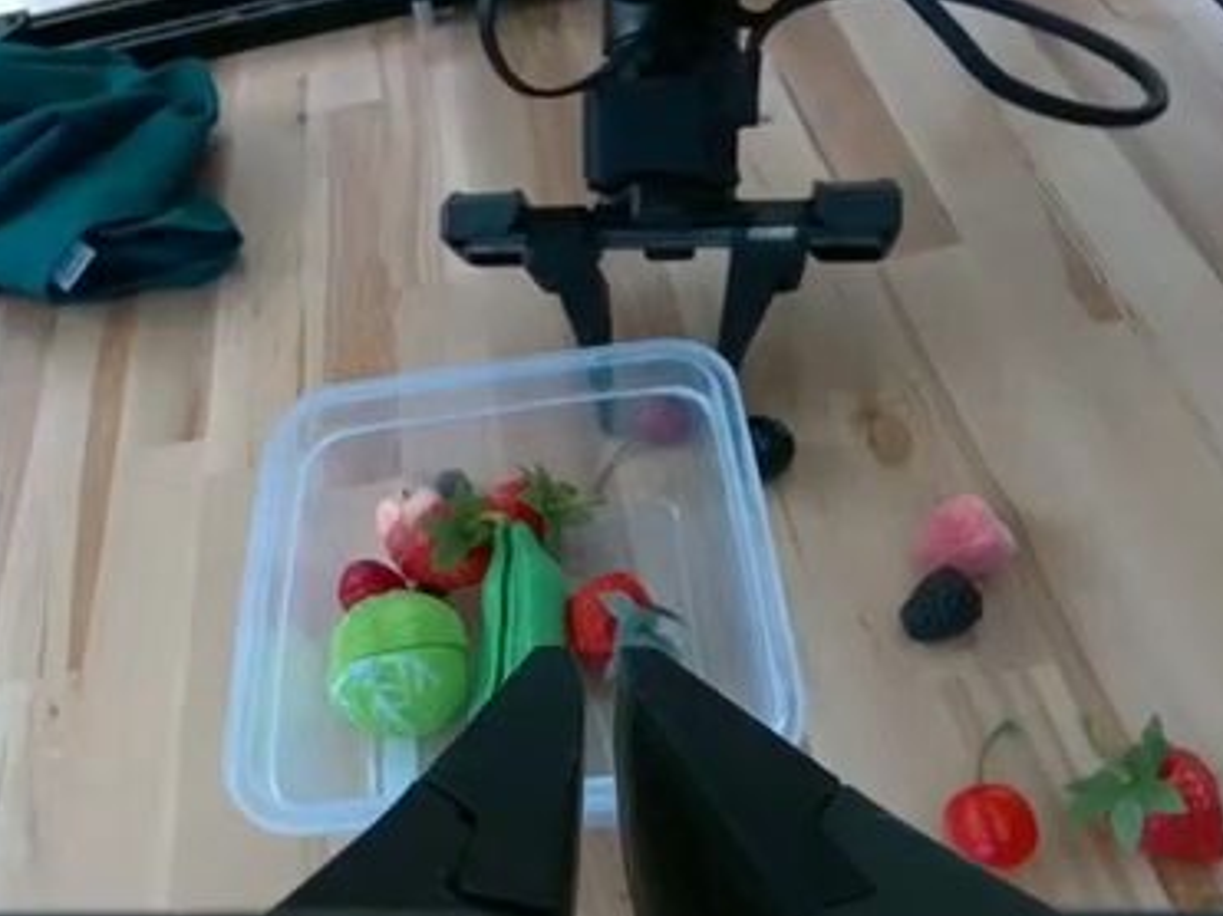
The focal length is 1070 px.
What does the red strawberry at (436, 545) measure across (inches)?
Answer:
1.6 inches or so.
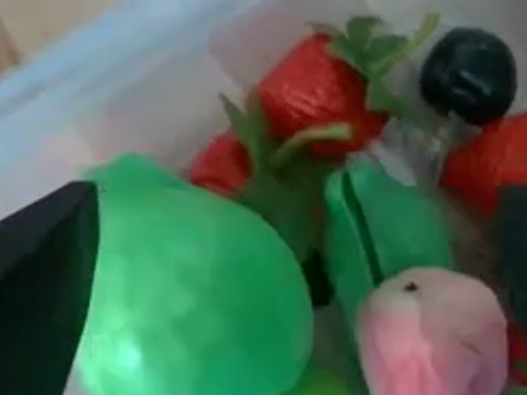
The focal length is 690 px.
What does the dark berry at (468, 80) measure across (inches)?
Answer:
0.9 inches or so.
